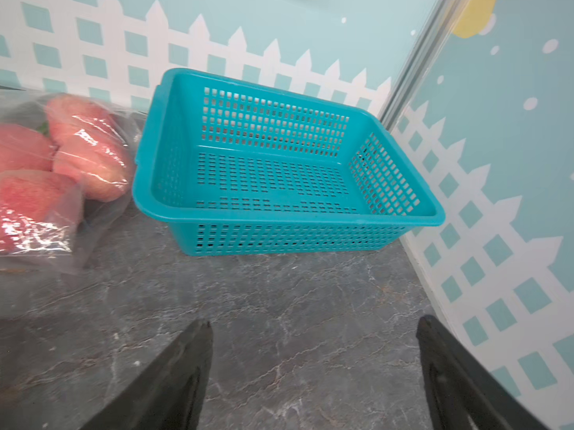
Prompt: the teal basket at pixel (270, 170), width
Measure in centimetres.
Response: About 35 centimeters

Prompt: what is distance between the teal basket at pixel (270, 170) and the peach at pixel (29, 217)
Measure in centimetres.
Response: About 29 centimeters

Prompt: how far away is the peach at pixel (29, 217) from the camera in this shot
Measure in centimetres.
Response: About 22 centimeters

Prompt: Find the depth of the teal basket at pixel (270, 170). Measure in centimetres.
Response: About 46 centimeters

